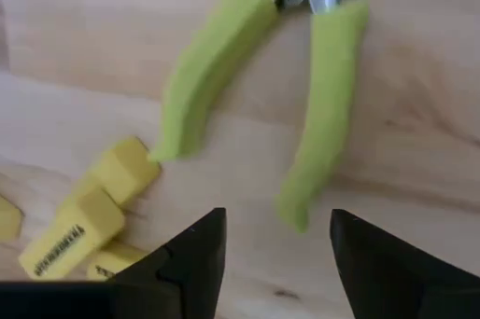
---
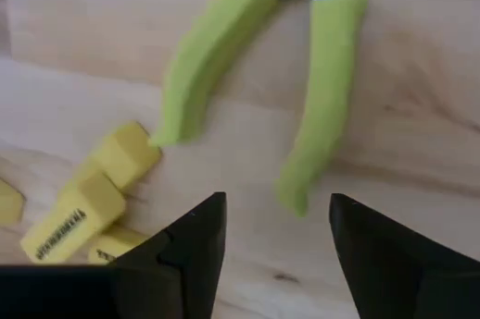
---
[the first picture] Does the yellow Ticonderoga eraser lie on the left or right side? Left
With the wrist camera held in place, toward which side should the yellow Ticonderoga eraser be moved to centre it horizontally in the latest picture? Right
